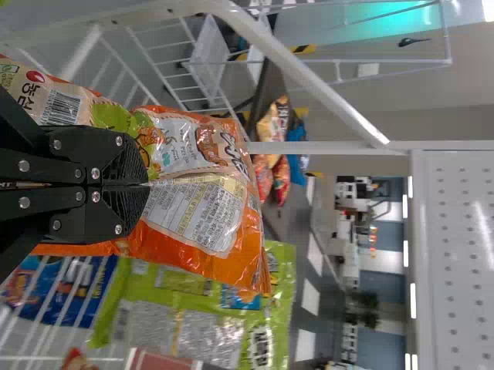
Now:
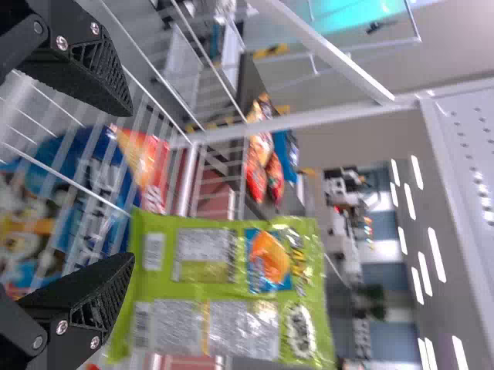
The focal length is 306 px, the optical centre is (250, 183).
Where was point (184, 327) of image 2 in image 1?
[159, 329]
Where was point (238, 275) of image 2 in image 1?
[214, 291]
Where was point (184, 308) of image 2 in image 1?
[161, 312]
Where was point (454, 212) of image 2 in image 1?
[417, 265]
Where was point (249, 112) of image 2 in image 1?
[266, 114]
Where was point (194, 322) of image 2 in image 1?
[168, 326]
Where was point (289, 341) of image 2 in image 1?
[249, 355]
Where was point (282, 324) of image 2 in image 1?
[245, 340]
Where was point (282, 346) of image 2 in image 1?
[241, 359]
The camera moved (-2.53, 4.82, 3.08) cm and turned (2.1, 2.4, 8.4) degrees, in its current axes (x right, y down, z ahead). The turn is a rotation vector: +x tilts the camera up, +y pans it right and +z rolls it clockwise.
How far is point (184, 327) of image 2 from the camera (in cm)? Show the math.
In image 1: (159, 329)
Lens distortion: small
Without the rotation = (159, 329) rotated by (-2.1, -2.4, -8.4) degrees = (167, 358)
Parallax in y = 358 - 327 = 31 px
Pixels from centre = 358 - 183 = 175 px
Depth = (focal length * move down - pixels from centre * move ahead) / parallax = (306 * 4.82 - 175 * 3.08) / 31 = (1474.92 - 539) / 31 = 935.92 / 31 = 30.2 cm
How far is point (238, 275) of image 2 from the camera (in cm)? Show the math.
In image 1: (214, 291)
Lens distortion: small
Without the rotation = (214, 291) rotated by (-2.1, -2.4, -8.4) degrees = (218, 309)
Parallax in y = 309 - 275 = 34 px
Pixels from centre = 309 - 183 = 126 px
Depth = (focal length * move down - pixels from centre * move ahead) / parallax = (306 * 4.82 - 126 * 3.08) / 34 = (1474.92 - 388.08) / 34 = 1086.84 / 34 = 32.0 cm
